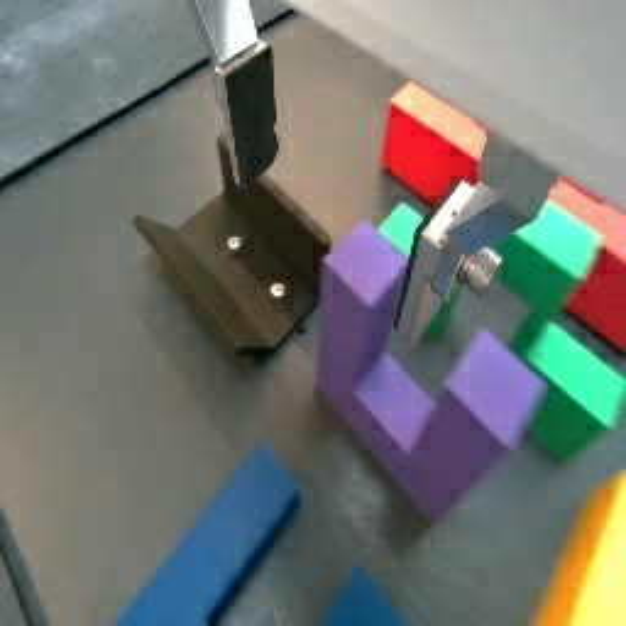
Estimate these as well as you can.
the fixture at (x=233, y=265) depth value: 30.1 centimeters.
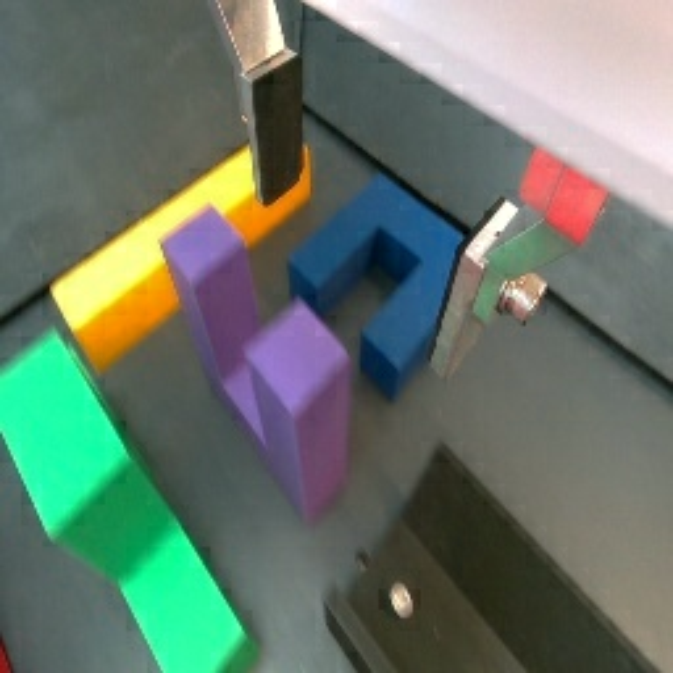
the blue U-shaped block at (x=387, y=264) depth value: 31.6 centimeters.
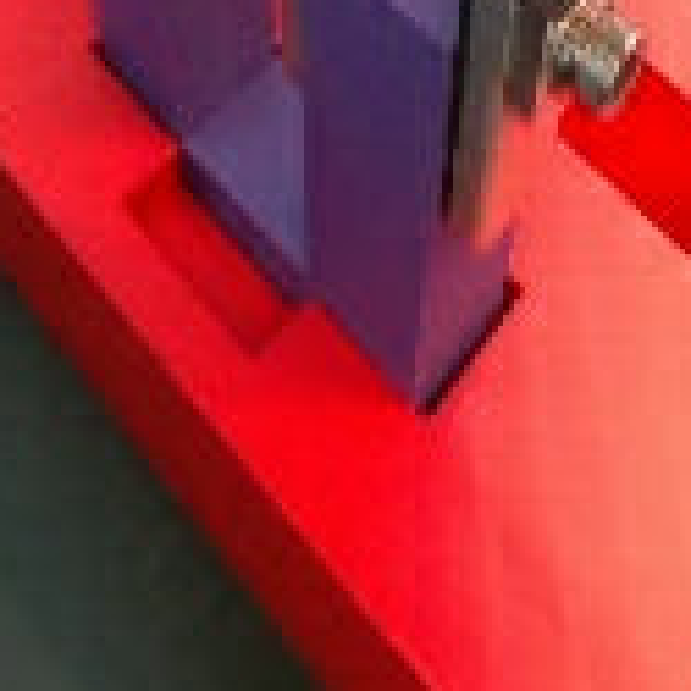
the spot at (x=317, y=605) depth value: 17.4 centimeters.
